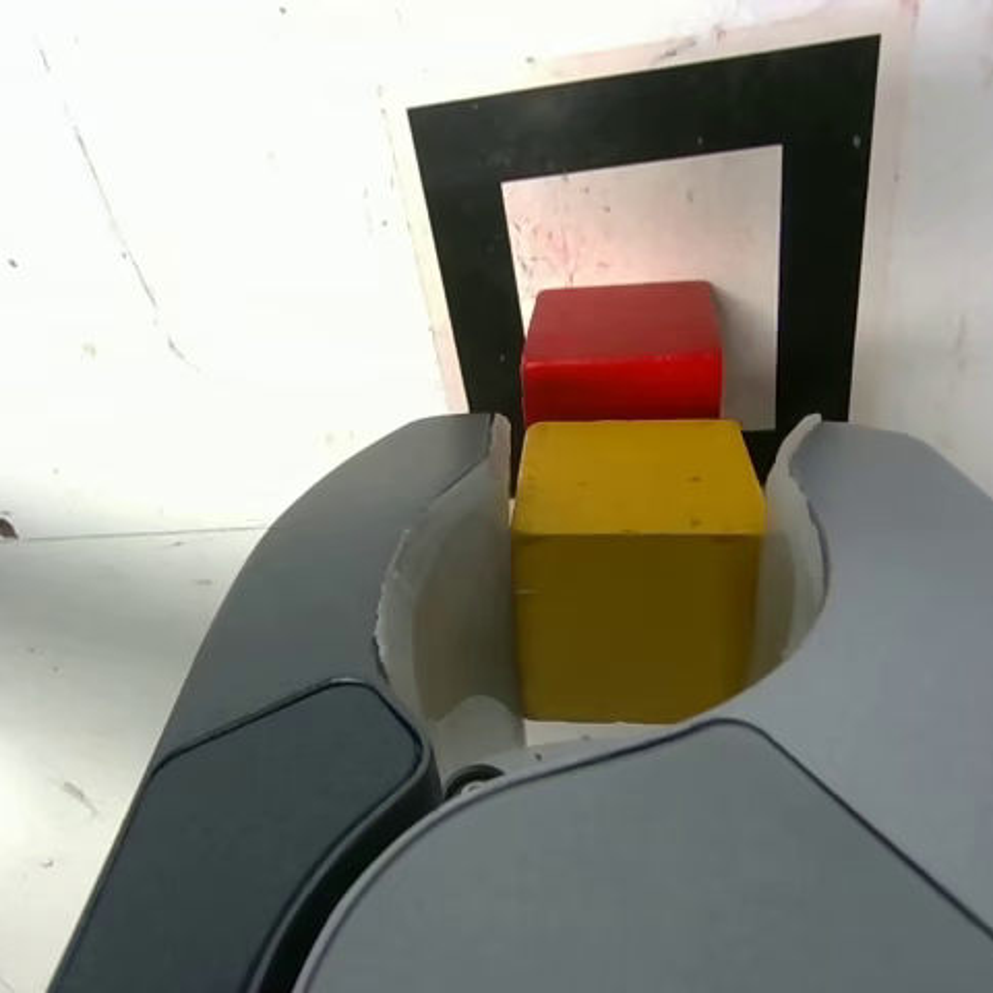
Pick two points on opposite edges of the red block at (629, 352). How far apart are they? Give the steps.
True span: about 4.0 cm
Opposite edges: (522, 356), (723, 349)
Span in pixels = sqrt((723 - 522)^2 + (356 - 349)^2) = 201 px
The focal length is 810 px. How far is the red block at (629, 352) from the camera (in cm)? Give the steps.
Depth = focal length * true span / span in pixels = 810 * 4.0 / 201 = 16.1 cm
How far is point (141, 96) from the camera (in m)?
0.181
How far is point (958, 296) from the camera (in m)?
0.185
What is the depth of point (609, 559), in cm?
12.0
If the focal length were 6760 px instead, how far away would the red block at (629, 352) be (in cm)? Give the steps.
Depth = focal length * true span / span in pixels = 6760 * 4.0 / 201 = 134.5 cm
